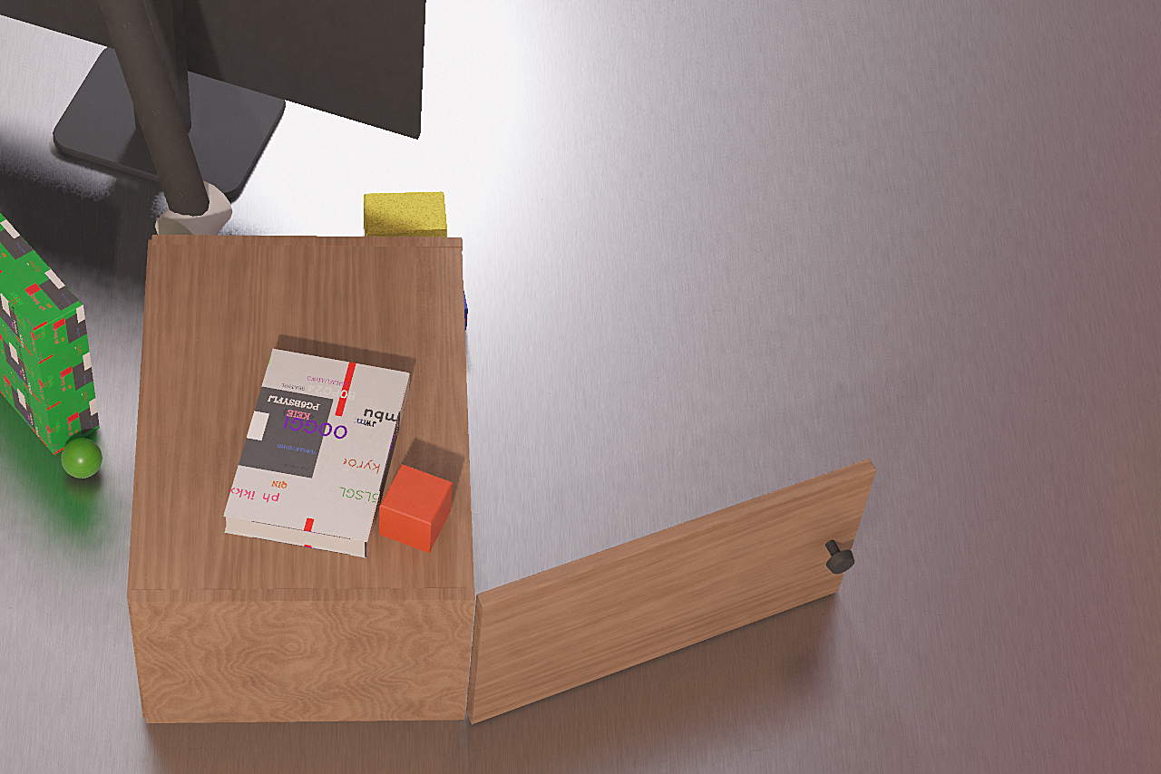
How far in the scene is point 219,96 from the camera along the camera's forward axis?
2.741 m

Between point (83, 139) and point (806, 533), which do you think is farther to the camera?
point (83, 139)

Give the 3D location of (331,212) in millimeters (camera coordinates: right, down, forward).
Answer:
(-269, -189, 2670)

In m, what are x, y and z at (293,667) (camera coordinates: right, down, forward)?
(-0.258, 0.252, 2.224)

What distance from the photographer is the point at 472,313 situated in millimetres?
2605

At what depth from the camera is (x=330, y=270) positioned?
2346mm

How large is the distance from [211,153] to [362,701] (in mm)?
710

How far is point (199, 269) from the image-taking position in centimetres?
233.4

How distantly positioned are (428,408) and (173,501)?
0.248 metres

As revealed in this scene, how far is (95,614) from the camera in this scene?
2357 mm

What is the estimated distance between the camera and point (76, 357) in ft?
7.772

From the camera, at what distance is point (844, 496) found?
7.468 ft

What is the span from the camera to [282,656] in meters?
2.207

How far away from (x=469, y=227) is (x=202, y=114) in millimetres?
327

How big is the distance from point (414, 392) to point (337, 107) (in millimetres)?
466

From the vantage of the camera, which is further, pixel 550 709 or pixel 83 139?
pixel 83 139
